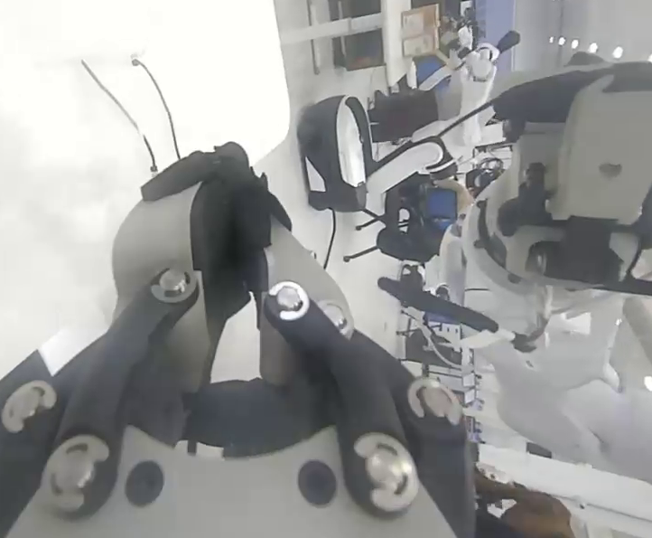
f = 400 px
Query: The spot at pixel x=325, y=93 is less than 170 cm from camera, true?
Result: no
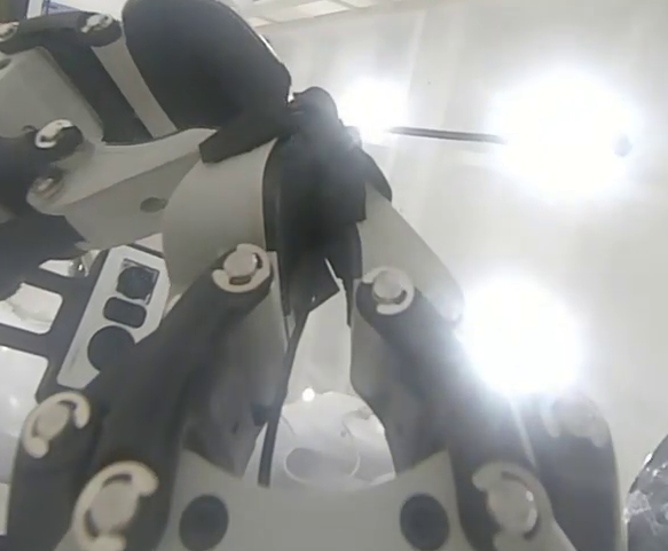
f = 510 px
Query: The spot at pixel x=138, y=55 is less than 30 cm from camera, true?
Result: yes
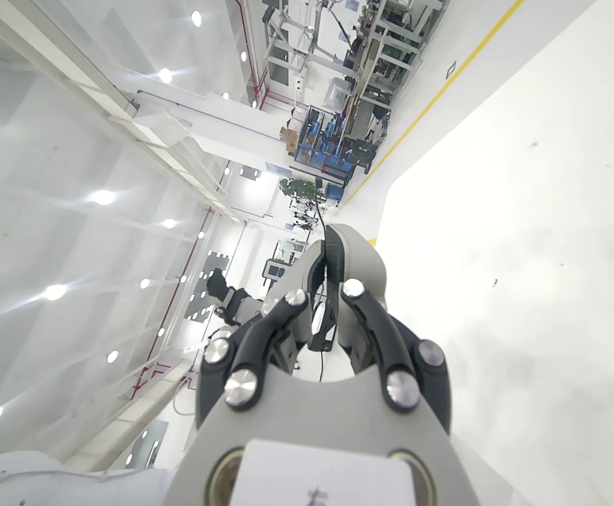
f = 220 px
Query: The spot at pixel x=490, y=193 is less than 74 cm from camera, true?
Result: yes
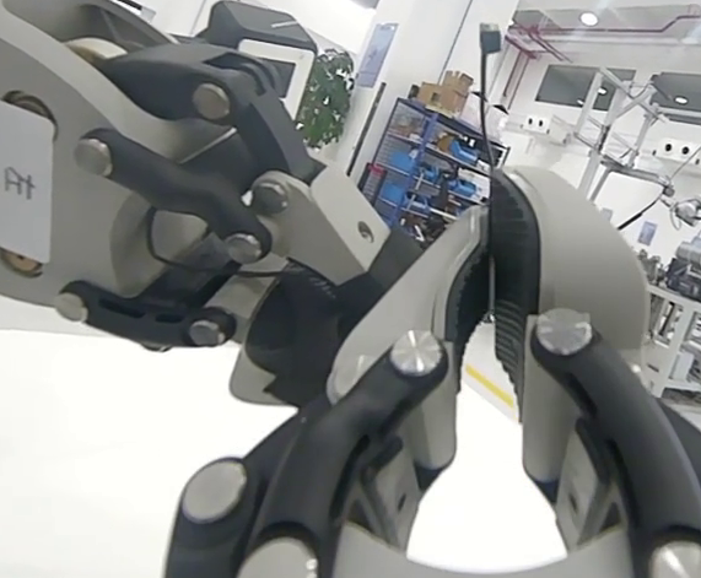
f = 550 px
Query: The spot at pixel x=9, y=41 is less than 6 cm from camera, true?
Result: no
